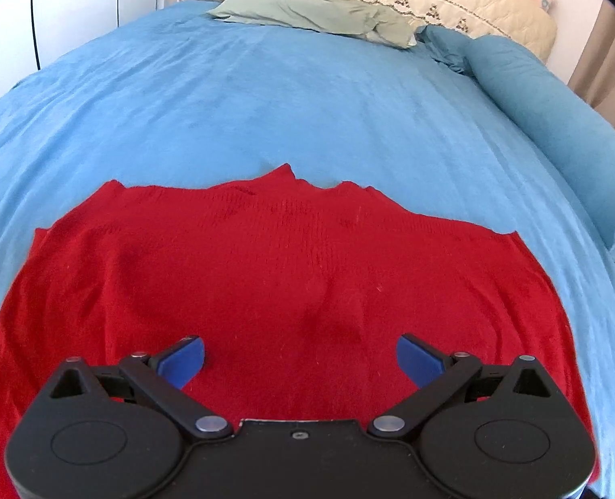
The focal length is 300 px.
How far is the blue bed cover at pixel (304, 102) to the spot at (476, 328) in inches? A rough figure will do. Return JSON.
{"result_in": 14}
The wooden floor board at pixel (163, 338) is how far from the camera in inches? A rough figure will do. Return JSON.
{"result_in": null}
